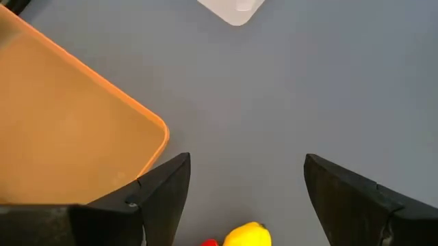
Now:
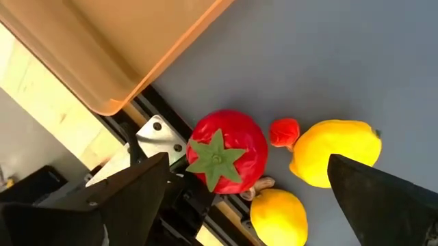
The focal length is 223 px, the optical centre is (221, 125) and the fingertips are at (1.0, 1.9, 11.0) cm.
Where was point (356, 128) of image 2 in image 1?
[249, 227]
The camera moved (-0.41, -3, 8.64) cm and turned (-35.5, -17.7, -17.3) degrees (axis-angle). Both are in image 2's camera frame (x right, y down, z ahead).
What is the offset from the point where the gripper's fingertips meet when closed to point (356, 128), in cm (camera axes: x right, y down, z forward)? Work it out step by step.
Match in image 1: (249, 227)
Lens distortion: small
Corrected for the turn = (249, 227) rotated by (35.5, 17.7, 17.3) degrees = (308, 99)
Parallax in x = 308 - 356 = -48 px
Pixels from centre = 308 - 221 = 87 px
Depth = (focal length × move right - pixels from centre × move ahead) / parallax = (223 × (-0.41) - 87 × 8.64) / (-48) = (-91.43 - 751.68) / (-48) = -843.11 / (-48) = 17.6 cm
Right of the camera ≈ 10.9 cm
Down from the camera ≈ 0.3 cm
From the fingertips = (right, down, depth) - fingertips = (10.9, 0.3, 17.6) - (1.0, 1.9, 11.0) = (9.9, -1.6, 6.6) cm
Between the fingers? no
